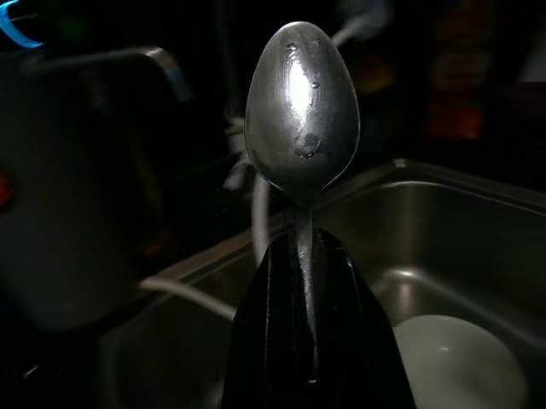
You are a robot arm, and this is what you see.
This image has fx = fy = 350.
Now determine: the spot at pixel (313, 301) or the spot at pixel (439, 380), which is farther from the camera?
=> the spot at pixel (439, 380)
Does the spot at pixel (15, 130) sit beyond the 53 centimetres mark from the camera? Return a boolean.
=> false
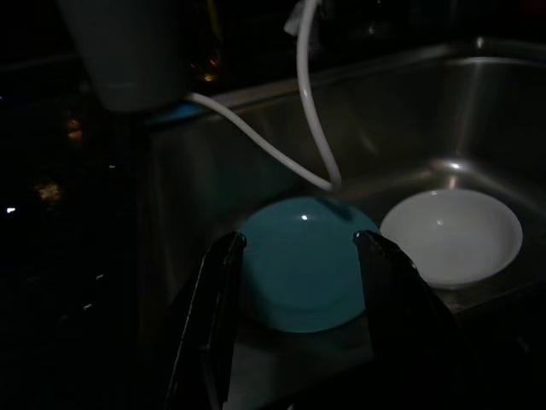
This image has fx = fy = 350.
Does the spot at pixel (151, 171) sit beyond the 85 centimetres mark from the camera? Return a boolean.
=> false
